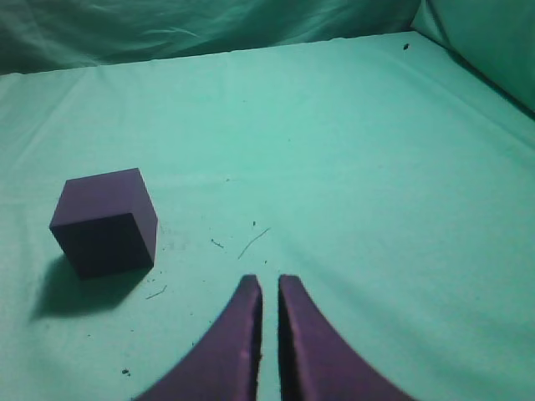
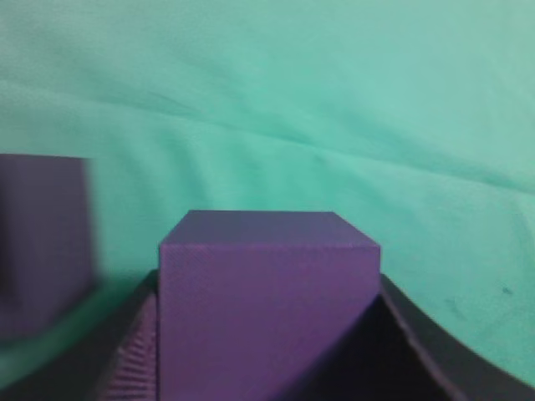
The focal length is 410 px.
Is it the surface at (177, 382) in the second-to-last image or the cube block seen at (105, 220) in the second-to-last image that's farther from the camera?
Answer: the cube block seen at (105, 220) in the second-to-last image
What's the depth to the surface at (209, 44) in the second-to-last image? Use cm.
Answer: roughly 68.6 centimeters
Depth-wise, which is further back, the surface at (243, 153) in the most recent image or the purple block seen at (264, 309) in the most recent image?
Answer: the surface at (243, 153) in the most recent image
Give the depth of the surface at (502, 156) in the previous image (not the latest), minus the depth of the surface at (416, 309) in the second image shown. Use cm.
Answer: 26.7 centimeters
